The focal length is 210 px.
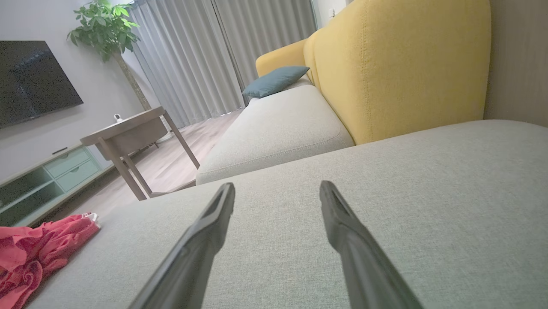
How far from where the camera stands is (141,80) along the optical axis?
3.540m

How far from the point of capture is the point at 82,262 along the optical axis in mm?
401

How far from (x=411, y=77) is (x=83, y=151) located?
9.144 feet

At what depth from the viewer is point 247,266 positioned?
26.5cm

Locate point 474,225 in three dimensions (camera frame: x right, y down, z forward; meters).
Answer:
(0.215, 0.058, 0.218)

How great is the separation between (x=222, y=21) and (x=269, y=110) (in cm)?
308.3

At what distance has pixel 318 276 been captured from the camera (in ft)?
0.745

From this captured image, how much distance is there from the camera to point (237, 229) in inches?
12.88

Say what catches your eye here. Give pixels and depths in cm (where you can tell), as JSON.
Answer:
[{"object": "potted plant", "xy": [105, 29], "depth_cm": 255.9}, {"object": "television", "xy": [34, 81]}, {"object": "low cabinet", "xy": [47, 176], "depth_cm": 176.7}]

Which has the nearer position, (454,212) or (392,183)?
(454,212)

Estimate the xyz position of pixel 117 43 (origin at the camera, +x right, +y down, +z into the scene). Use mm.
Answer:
(-2139, -1742, 2760)

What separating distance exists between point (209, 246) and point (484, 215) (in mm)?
295

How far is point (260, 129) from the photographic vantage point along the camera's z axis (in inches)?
32.89

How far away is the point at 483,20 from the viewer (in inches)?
16.48

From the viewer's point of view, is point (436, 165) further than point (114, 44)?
No

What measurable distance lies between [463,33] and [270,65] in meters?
2.598

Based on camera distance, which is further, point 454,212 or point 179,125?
point 179,125

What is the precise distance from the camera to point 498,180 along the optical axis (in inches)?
10.14
